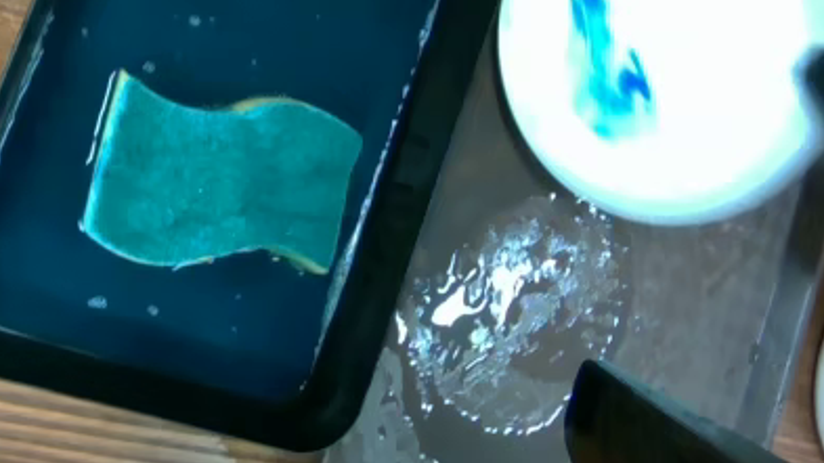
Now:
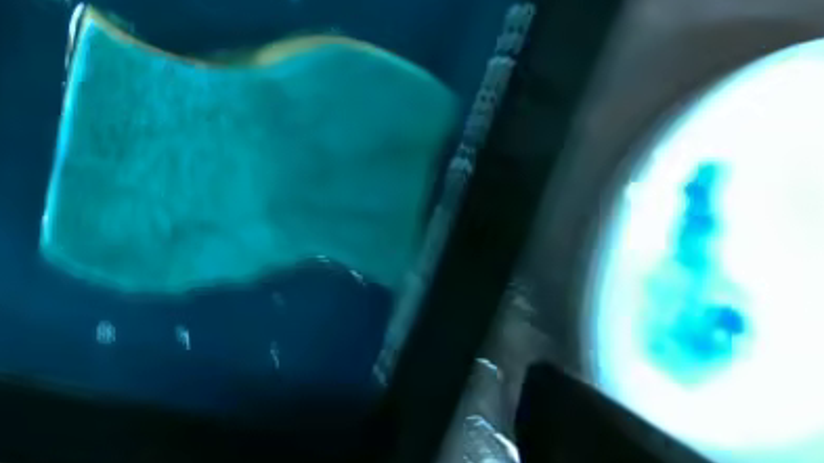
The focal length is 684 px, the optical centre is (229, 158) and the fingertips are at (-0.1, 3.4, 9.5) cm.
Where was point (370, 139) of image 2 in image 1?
[310, 164]
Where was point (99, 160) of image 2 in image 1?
[128, 168]
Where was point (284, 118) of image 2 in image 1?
[253, 146]
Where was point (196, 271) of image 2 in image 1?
[191, 249]
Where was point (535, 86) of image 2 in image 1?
[416, 139]
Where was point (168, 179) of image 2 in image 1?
[174, 185]
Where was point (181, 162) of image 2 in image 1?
[183, 173]
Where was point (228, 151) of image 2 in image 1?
[216, 166]
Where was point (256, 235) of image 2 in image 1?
[233, 226]
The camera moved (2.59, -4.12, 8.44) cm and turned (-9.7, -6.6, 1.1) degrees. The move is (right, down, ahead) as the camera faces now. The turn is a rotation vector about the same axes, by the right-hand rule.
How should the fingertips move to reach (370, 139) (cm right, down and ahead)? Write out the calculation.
In image 1: (310, 164)
Lens distortion: small
Without the rotation = (310, 164) rotated by (9.7, 6.6, -1.1) degrees = (392, 44)
Shift in y = 44 - 139 = -95 px
Pixels from centre = 44 - 158 = -114 px
Depth = (focal length × move down - pixels from centre × move ahead) / shift = (684 × (-4.12) - (-114) × 8.44) / (-95) = (-2818.08 - (-962.16)) / (-95) = -1855.92 / (-95) = 19.5 cm
Right of the camera = (x - centre x) × depth / focal length = (370 - 229) × 19.5 / 684 = 4.0 cm
Down from the camera = (y - centre y) × depth / focal length = (139 - 158) × 19.5 / 684 = -0.5 cm
From the fingertips = (right, down, depth) - fingertips = (4.0, -0.5, 19.5) - (-0.1, 3.4, 9.5) = (4.1, -3.9, 10.0) cm
Between the fingers? no
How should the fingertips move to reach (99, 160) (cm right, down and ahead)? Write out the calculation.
In image 1: (128, 168)
Lens distortion: small
Without the rotation = (128, 168) rotated by (9.7, 6.6, -1.1) degrees = (206, 53)
Shift in x = 206 - 99 = 107 px
Pixels from centre = 206 - 229 = -23 px
Depth = (focal length × move right - pixels from centre × move ahead) / shift = (684 × 2.59 - (-23) × 8.44) / 107 = (1771.56 - (-194.12)) / 107 = 1965.68 / 107 = 18.4 cm
Right of the camera = (x - centre x) × depth / focal length = (99 - 229) × 18.4 / 684 = -3.5 cm
Down from the camera = (y - centre y) × depth / focal length = (160 - 158) × 18.4 / 684 = 0.1 cm
From the fingertips = (right, down, depth) - fingertips = (-3.5, 0.1, 18.4) - (-0.1, 3.4, 9.5) = (-3.4, -3.3, 8.9) cm
Between the fingers? no
